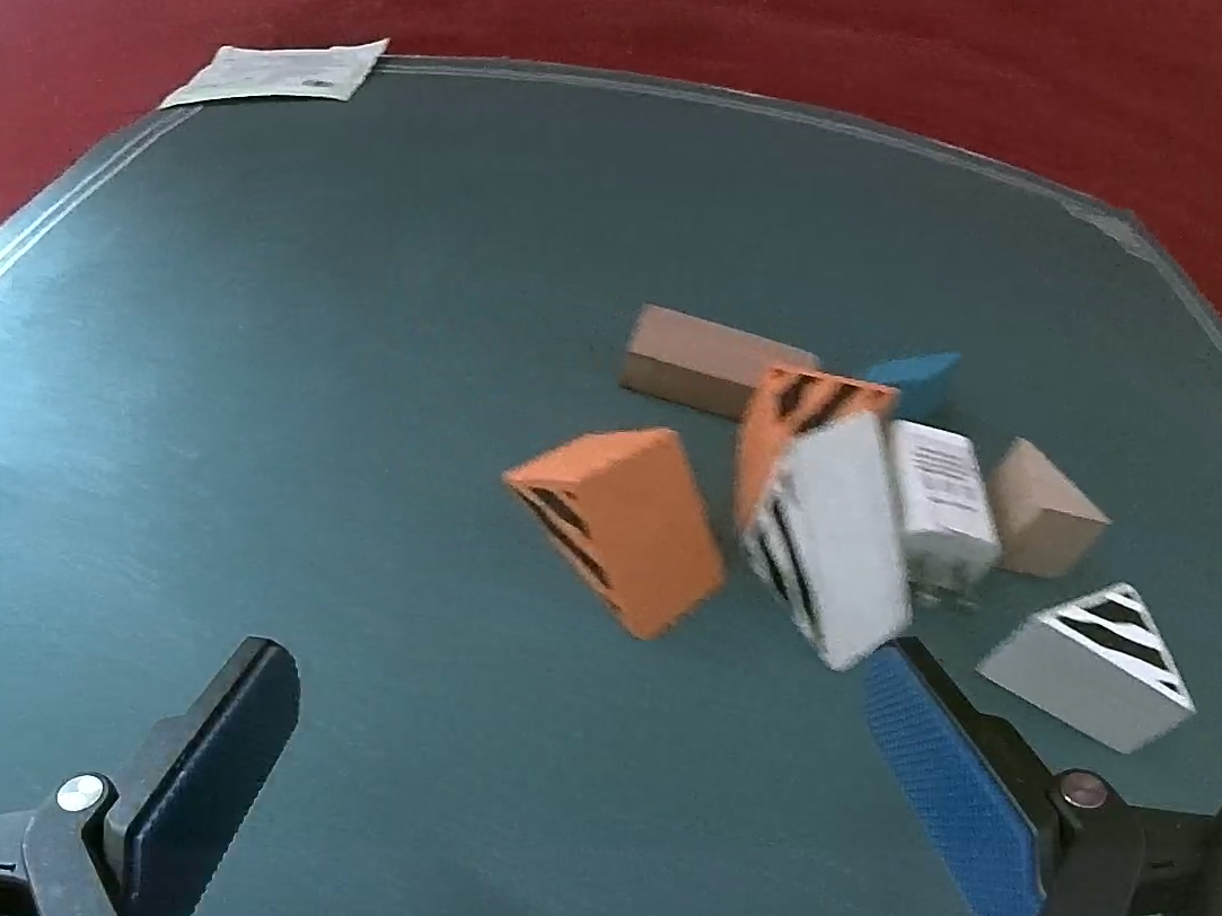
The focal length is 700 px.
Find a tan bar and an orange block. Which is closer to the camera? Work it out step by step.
Tan bar: pixel (708, 360), depth ~ 20.2 cm
Orange block: pixel (623, 529), depth ~ 15.4 cm
Depths: 15.4 < 20.2
Answer: orange block
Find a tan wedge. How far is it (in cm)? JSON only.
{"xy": [1046, 523], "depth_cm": 16.0}
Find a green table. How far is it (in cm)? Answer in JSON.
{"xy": [245, 382], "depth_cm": 19.7}
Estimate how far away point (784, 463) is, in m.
0.15
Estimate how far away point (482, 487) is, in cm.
18.1
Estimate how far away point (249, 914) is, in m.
0.10
